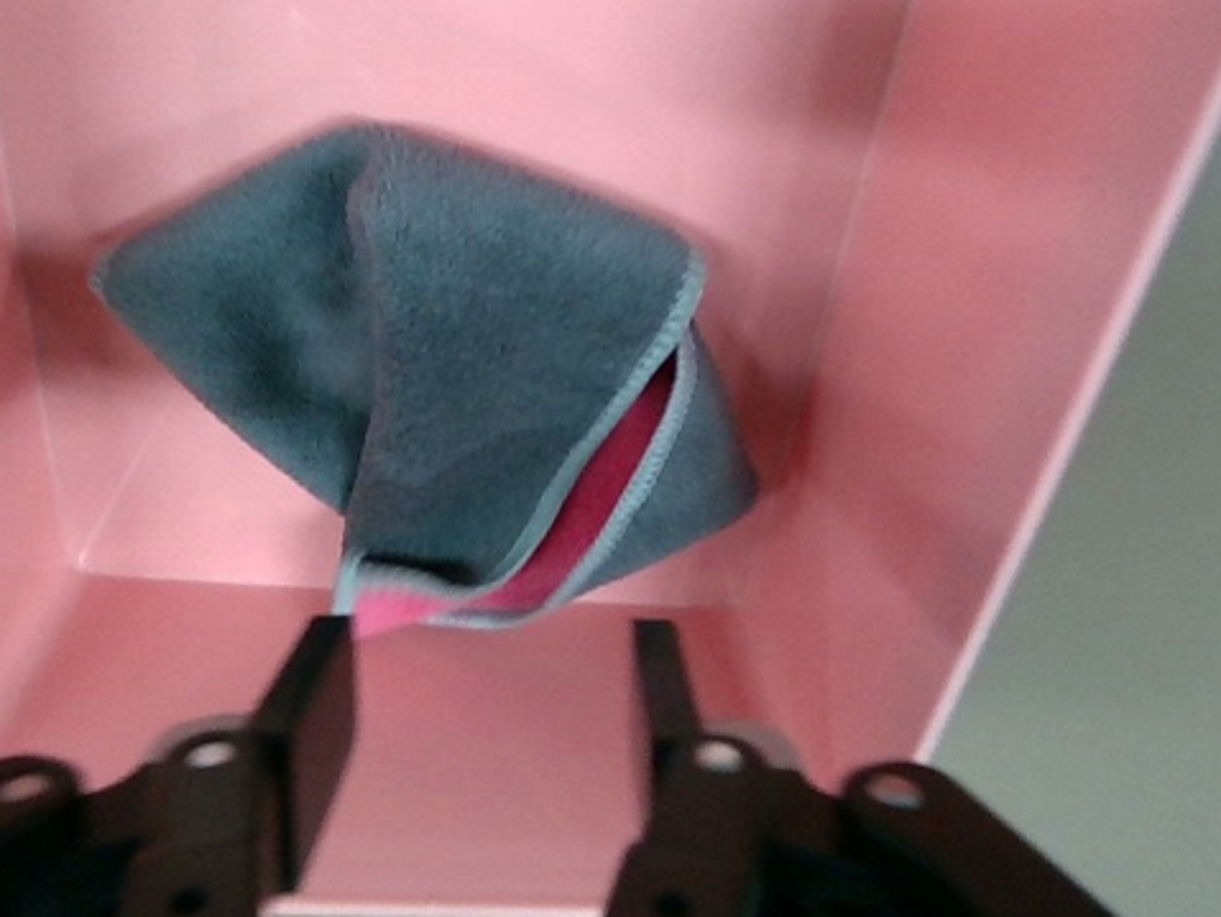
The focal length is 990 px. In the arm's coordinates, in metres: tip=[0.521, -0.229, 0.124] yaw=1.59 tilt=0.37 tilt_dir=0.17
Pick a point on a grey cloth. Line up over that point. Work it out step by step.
Grey cloth: pixel (422, 323)
Spot straight below the gripper: (493, 367)
Error right in the picture ≈ -0.016 m
Error up in the picture ≈ 0.015 m
Picture right, in the arm's axes = (cos(yaw), sin(yaw)) = (cos(1.59), sin(1.59)) = (-0.019, 1.000)
Picture up, in the arm's axes = (-sin(yaw), cos(yaw)) = (-1.000, -0.019)
Move = error right × picture right + error up × picture up = -0.016 × (-0.019, 1.000) + 0.015 × (-1.000, -0.019) = (-0.015, -0.016) m
Goal = tip + move = (0.521, -0.229) + (-0.015, -0.016) = (0.506, -0.245) m
Distance to move = √((-0.015)² + (-0.016)²) = 0.022 m
Lined up already (within 0.02 m)? 0.022 ≥ 0.02, so no
